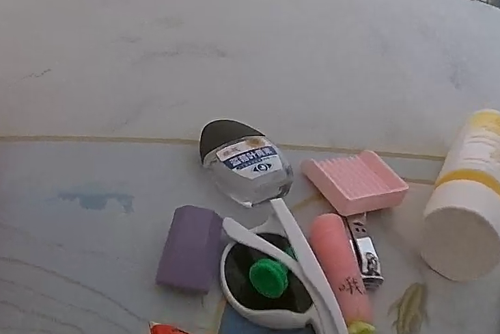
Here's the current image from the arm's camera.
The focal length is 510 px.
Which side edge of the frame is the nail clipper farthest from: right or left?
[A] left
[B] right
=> [A] left
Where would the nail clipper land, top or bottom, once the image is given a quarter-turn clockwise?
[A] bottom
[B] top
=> [A] bottom
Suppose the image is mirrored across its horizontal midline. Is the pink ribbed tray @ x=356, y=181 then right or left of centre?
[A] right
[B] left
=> [A] right
